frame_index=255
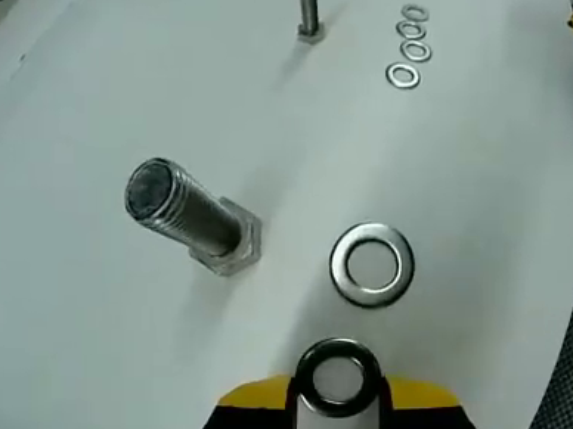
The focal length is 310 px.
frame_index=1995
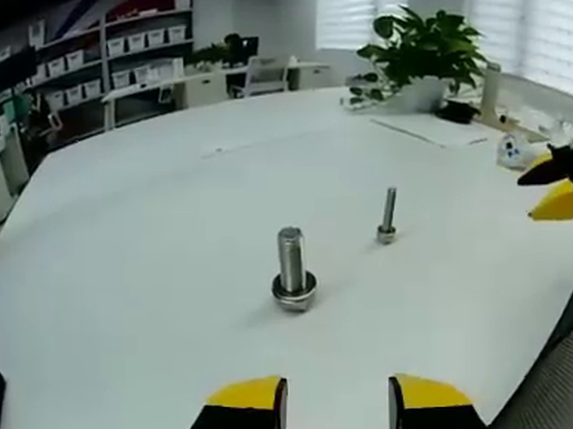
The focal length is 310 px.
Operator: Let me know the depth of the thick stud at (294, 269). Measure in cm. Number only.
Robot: 23
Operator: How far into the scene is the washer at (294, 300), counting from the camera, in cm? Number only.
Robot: 24
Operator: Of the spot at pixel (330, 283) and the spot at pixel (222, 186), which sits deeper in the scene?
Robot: spot at pixel (222, 186)
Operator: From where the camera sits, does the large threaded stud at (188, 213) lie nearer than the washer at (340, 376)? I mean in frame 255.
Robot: yep
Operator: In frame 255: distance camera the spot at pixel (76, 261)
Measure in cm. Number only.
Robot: 15
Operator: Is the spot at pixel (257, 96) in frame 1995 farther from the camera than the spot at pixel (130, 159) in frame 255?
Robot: yep
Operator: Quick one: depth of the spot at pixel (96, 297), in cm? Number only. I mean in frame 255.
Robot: 15
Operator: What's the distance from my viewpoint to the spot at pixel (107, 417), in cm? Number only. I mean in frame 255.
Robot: 13
